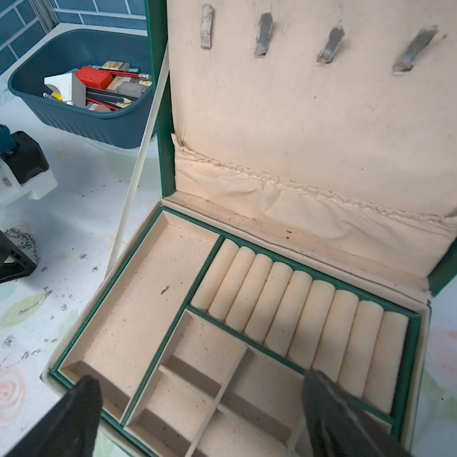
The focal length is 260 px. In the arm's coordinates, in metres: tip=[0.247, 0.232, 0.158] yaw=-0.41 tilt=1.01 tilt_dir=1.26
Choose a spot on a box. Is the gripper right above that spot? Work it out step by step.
Box: pixel (368, 183)
Spot straight below the gripper: (216, 391)
Offset right in the picture ≈ 0.117 m
Offset up in the picture ≈ 0.120 m
Picture right, in the arm's axes = (cos(yaw), sin(yaw)) = (cos(-0.41), sin(-0.41)) = (0.917, -0.399)
Picture up, in the arm's axes = (-sin(yaw), cos(yaw)) = (0.399, 0.917)
Move = offset right · picture right + offset up · picture up = 0.117 · (0.917, -0.399) + 0.120 · (0.399, 0.917) = (0.155, 0.063) m
Target = tip + move = (0.247, 0.232) + (0.155, 0.063) = (0.402, 0.295) m
Length of the move = √(0.155² + 0.063²) = 0.167 m
Lined up (within 0.02 m)? 0.167 ≥ 0.02, so no
